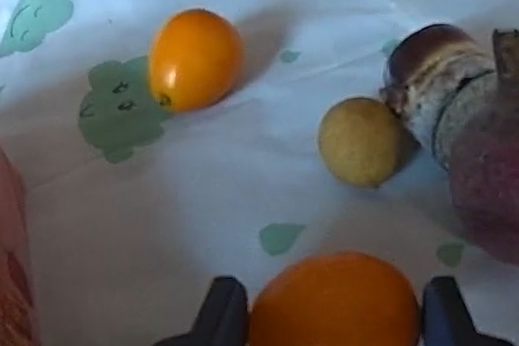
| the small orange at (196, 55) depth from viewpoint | 7.6 in. |
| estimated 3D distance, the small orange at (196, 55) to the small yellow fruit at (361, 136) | 2.8 in. |
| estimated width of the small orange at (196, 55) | 1.4 in. |
